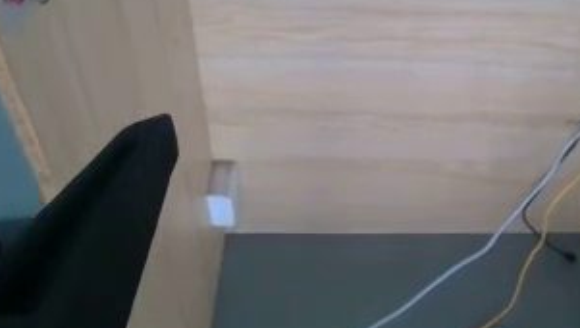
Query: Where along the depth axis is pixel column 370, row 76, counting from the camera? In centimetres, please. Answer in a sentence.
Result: The range from the camera to pixel column 370, row 76 is 107.2 centimeters.
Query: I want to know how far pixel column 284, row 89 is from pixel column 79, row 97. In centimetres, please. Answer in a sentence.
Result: The Euclidean distance from pixel column 284, row 89 to pixel column 79, row 97 measures 54.0 centimeters.
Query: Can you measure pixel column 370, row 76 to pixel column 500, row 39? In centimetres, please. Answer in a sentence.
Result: The actual distance between pixel column 370, row 76 and pixel column 500, row 39 is close to 21.8 centimeters.
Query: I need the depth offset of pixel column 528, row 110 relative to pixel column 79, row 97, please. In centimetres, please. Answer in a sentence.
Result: Relative to the camera, pixel column 528, row 110 is deeper than pixel column 79, row 97 by 53.9 centimeters.
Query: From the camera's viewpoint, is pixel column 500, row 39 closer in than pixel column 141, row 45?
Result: no
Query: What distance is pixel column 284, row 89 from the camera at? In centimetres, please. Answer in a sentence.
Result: The distance from the camera to pixel column 284, row 89 is 109.1 centimeters.
